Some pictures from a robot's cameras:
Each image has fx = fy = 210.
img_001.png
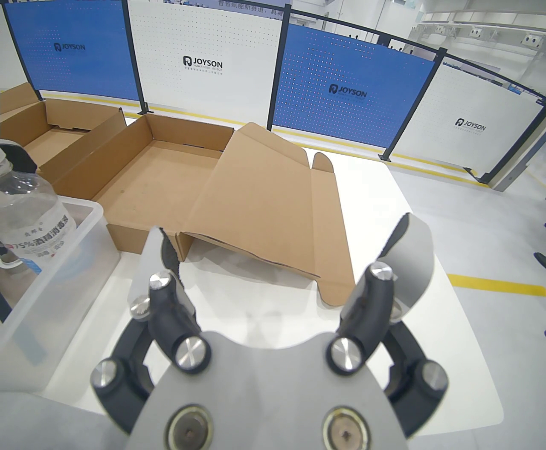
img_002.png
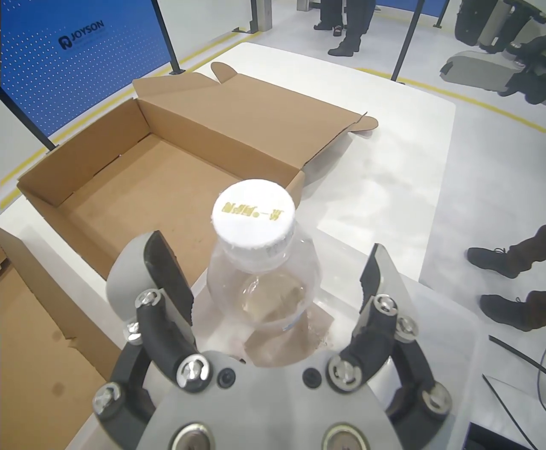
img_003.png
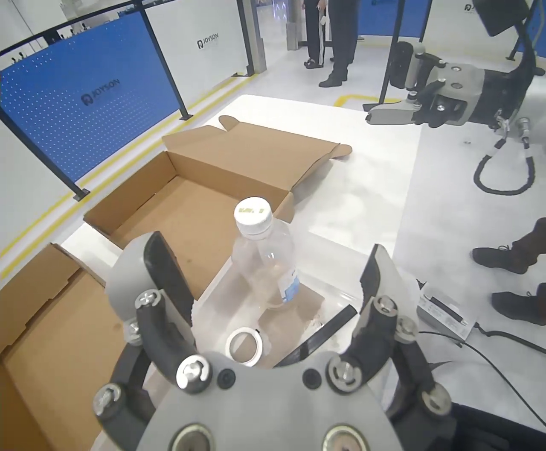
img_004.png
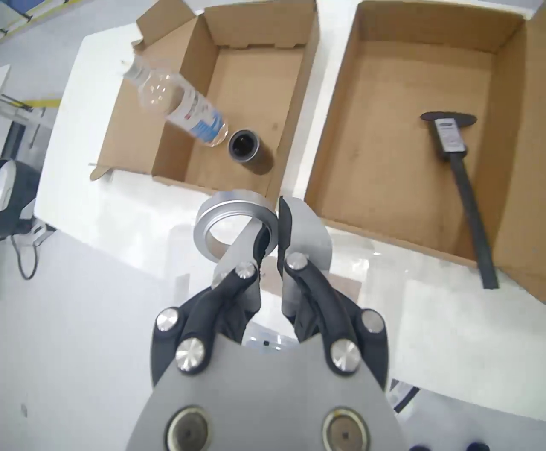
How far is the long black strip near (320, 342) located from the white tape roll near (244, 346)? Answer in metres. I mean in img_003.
About 0.10 meters
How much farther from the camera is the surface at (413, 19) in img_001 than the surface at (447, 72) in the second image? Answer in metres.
2.01 meters
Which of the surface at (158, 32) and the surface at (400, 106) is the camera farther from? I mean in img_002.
The surface at (158, 32)
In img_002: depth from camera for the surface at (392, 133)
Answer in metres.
About 0.37 meters
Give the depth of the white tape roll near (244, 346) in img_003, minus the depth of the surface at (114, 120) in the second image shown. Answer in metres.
-0.04 meters
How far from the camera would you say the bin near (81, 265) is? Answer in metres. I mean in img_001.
About 0.21 meters
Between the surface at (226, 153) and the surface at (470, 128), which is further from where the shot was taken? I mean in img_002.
The surface at (470, 128)
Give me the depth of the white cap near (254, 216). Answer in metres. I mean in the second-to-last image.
About 0.16 meters
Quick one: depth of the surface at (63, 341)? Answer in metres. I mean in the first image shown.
About 0.20 meters
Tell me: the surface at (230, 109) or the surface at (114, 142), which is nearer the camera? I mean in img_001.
The surface at (114, 142)
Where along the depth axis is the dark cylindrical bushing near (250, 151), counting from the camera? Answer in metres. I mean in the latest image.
About 0.31 meters
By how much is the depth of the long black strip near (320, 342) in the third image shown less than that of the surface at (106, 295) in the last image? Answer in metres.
1.19 meters
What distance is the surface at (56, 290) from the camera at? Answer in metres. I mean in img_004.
About 1.63 meters
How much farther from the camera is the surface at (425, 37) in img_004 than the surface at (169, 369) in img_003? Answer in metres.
0.22 meters
